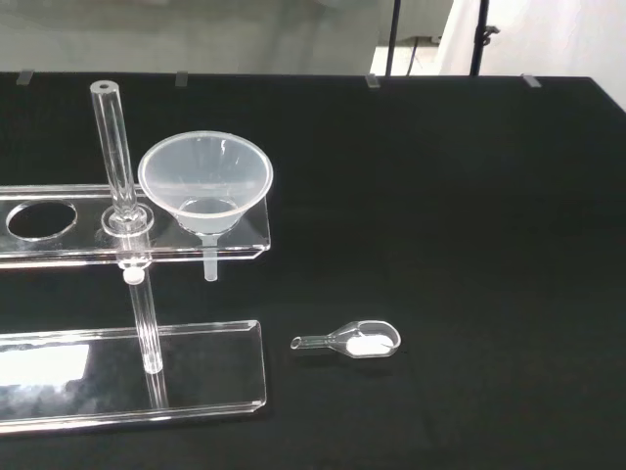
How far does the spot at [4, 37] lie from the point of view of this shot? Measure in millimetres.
1182 mm
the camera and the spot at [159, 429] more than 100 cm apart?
no
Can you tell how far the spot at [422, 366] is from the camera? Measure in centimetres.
57.7 cm
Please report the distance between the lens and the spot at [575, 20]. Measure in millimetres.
1115 mm
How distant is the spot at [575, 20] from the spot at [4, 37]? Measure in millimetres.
1093 mm
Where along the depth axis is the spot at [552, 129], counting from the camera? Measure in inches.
36.7 in
